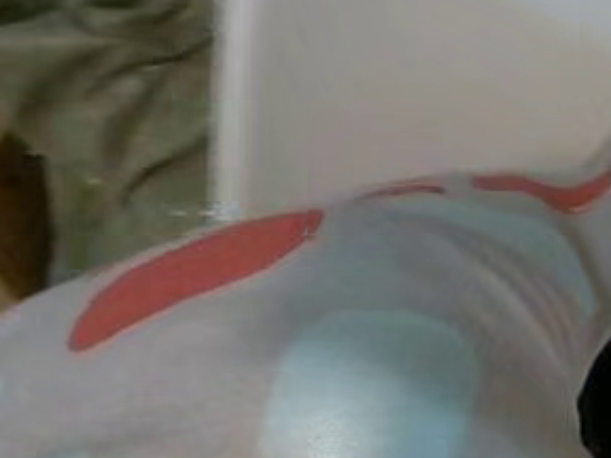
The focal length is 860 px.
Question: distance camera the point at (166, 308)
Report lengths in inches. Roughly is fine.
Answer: Around 3 inches.

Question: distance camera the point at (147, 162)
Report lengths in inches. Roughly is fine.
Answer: Around 24 inches.

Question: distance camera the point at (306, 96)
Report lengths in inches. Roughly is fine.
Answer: Around 16 inches.

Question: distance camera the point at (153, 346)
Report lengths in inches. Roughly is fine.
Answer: Around 3 inches.

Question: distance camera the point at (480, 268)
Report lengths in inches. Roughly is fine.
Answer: Around 3 inches.

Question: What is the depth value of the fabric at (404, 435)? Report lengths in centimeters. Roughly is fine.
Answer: Its depth is about 6 centimeters.

